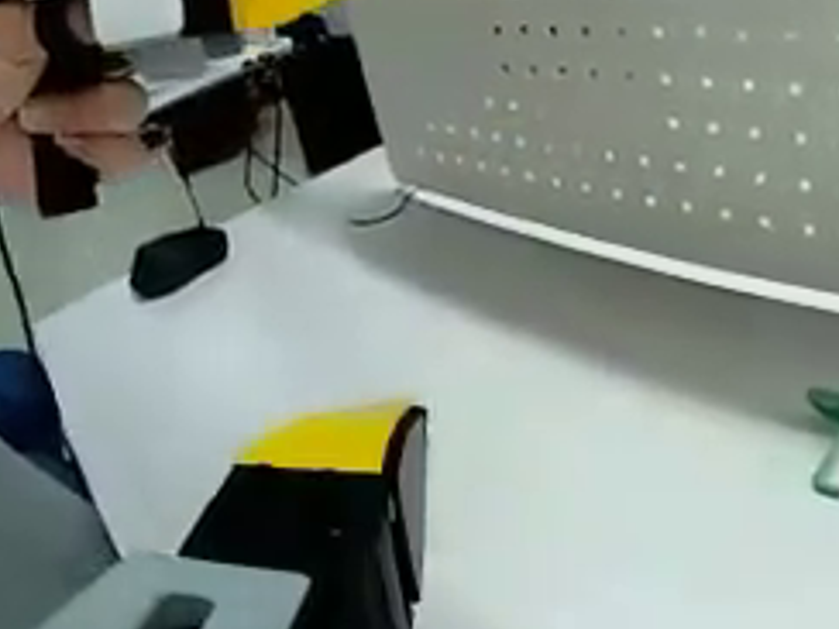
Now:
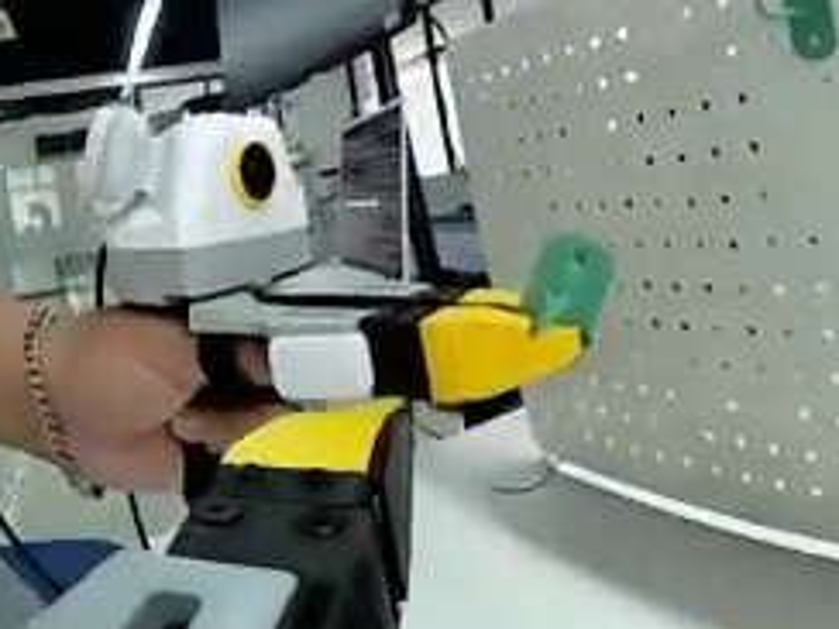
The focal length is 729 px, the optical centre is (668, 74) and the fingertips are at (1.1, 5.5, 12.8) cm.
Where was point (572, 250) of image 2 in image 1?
out of view
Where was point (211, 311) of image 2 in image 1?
out of view
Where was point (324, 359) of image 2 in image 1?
[140, 0]
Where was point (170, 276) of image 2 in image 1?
out of view
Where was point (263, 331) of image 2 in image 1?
out of view
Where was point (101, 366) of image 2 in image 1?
out of view
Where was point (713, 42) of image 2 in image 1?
out of view
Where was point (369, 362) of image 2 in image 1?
[179, 0]
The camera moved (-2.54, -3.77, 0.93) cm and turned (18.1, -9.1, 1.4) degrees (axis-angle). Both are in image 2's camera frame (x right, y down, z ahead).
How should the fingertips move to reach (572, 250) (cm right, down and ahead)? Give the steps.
In image 1: out of view, so can't triangulate
Estimated depth ≈ 22.0 cm
Right of the camera ≈ -3.0 cm
Down from the camera ≈ 5.5 cm
From the fingertips = (right, down, depth) - fingertips = (-3.0, 5.5, 22.0) - (1.1, 5.5, 12.8) = (-4.1, 0.0, 9.2) cm
Between the fingers? no
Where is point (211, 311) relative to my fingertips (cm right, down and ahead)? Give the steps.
In image 1: out of view, so can't triangulate
Estimated depth ≈ 19.6 cm
Right of the camera ≈ -15.0 cm
Down from the camera ≈ 7.8 cm
From the fingertips = (right, down, depth) - fingertips = (-15.0, 7.8, 19.6) - (1.1, 5.5, 12.8) = (-16.1, 2.3, 6.8) cm
Between the fingers? no
